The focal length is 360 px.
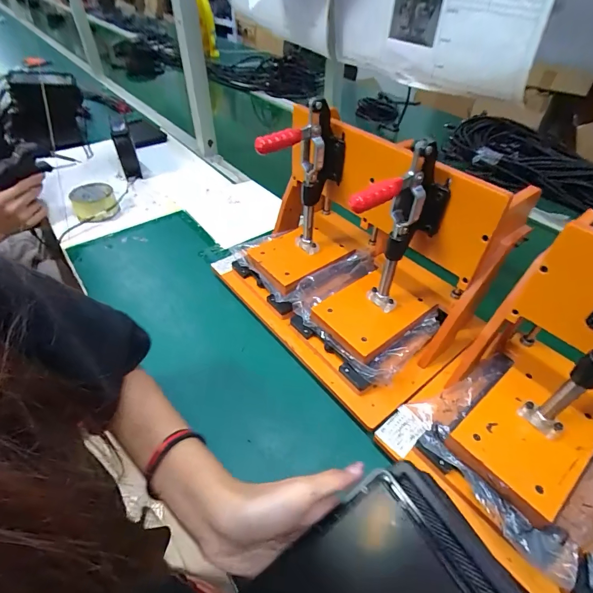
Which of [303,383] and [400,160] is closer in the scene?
[400,160]

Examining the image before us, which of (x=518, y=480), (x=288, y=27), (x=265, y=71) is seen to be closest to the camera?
(x=518, y=480)

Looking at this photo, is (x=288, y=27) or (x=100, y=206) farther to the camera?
(x=100, y=206)

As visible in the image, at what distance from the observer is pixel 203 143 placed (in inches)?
38.80

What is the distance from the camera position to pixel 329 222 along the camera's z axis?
648 millimetres

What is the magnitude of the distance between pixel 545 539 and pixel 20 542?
0.501 m

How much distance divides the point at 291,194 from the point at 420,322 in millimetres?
305

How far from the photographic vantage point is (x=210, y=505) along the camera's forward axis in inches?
9.88

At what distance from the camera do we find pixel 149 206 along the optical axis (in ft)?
2.601

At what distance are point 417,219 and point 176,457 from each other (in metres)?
0.334

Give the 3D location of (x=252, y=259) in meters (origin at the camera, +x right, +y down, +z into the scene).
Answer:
(-0.071, -0.059, 0.575)

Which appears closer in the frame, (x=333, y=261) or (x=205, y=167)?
(x=333, y=261)

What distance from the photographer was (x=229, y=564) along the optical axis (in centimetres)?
24.9

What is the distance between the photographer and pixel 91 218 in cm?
72.7

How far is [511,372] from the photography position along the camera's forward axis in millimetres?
420

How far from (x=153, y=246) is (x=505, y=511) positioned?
670 mm

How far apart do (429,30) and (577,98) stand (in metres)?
2.062

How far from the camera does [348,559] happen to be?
10.74 inches

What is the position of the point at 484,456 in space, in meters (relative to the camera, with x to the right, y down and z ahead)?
(0.186, 0.159, 0.352)

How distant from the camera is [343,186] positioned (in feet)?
1.660

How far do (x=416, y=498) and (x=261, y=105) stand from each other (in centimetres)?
152.0

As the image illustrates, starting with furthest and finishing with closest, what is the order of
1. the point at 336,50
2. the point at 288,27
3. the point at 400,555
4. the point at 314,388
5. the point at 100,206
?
the point at 100,206, the point at 288,27, the point at 336,50, the point at 314,388, the point at 400,555

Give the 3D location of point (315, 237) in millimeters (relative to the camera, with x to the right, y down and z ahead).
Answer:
(32, -102, 608)
